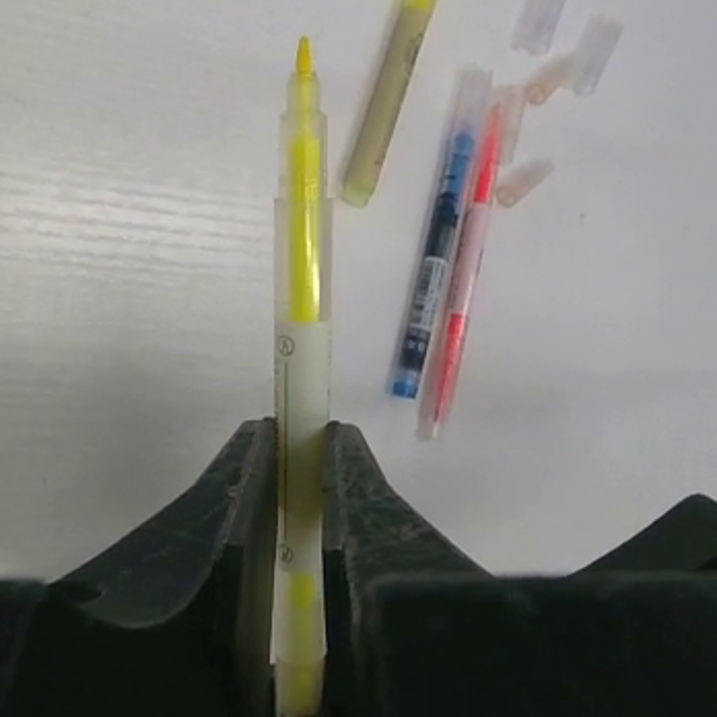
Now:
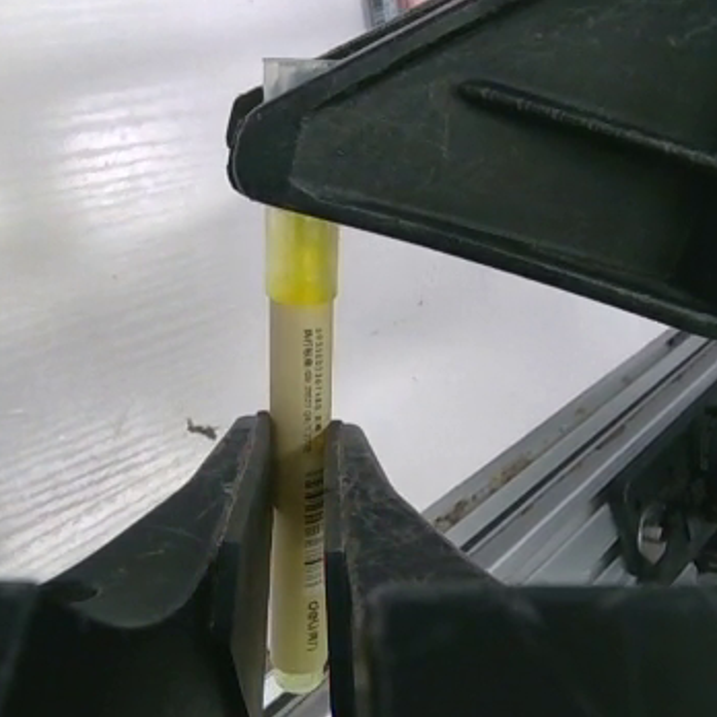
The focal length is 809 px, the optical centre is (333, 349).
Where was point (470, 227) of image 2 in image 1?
moved
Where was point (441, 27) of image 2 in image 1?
moved
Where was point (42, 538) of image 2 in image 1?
out of view
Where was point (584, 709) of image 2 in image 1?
on the gripper
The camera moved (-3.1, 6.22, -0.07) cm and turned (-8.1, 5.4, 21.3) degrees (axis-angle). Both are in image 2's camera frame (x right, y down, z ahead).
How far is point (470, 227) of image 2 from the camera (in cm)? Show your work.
Match in image 1: it moved, so can't triangulate
Depth: about 12.5 cm
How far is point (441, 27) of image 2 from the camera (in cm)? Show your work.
Match in image 1: it moved, so can't triangulate
Depth: about 11.4 cm
